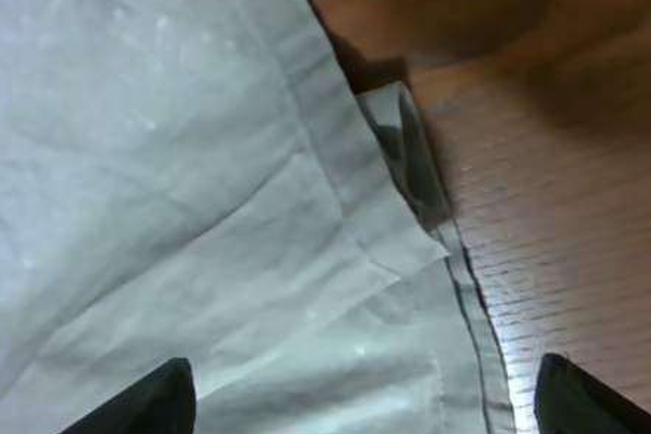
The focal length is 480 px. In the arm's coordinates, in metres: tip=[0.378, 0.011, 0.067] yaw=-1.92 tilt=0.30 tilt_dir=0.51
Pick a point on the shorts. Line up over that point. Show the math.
Shorts: pixel (160, 177)
Spot straight below the gripper: (412, 270)
Offset right in the image ≈ -0.099 m
Offset up in the image ≈ 0.028 m
Image right, in the arm's axes = (cos(yaw), sin(yaw)) = (cos(-1.92), sin(-1.92)) = (-0.342, -0.940)
Image up, in the arm's axes = (-sin(yaw), cos(yaw)) = (0.940, -0.342)
Move = offset right × image right + offset up × image up = -0.099 × (-0.342, -0.940) + 0.028 × (0.940, -0.342) = (0.060, 0.083) m
Goal = tip + move = (0.378, 0.011) + (0.060, 0.083) = (0.438, 0.094) m
Length of the move = √(0.060² + 0.083²) = 0.102 m
Already lined up (within 0.02 m)? 0.102 ≥ 0.02, so no
